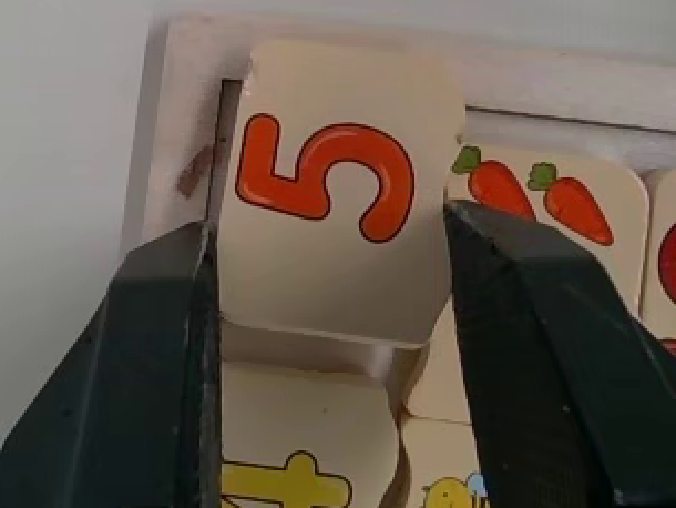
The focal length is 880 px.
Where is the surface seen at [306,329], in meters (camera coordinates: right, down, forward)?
(-0.004, 0.008, 0.103)

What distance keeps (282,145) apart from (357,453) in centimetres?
4.1

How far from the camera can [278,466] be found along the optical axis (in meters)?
0.116

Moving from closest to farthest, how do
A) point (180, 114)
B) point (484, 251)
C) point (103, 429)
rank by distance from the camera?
point (103, 429), point (484, 251), point (180, 114)

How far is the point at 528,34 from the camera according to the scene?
0.118 meters

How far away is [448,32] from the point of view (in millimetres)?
117

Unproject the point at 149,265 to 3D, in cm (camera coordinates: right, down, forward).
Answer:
(-1.8, 0.1, 8.5)

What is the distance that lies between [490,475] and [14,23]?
0.082 meters

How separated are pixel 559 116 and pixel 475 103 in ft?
0.037

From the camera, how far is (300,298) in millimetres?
102

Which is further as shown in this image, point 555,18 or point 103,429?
point 555,18

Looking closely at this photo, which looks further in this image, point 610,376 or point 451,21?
point 451,21

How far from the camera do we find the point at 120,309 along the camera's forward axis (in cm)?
7.6

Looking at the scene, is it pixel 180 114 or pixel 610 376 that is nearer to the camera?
pixel 610 376

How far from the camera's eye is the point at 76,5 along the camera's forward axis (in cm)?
11.3

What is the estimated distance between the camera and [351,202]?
3.98 inches

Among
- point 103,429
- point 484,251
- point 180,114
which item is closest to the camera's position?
point 103,429

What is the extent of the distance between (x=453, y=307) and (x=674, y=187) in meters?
0.036

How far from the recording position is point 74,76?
114 millimetres

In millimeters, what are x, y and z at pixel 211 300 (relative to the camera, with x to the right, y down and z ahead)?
(-13, 5, 89)

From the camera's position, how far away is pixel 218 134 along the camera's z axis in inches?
4.51

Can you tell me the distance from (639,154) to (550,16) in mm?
22
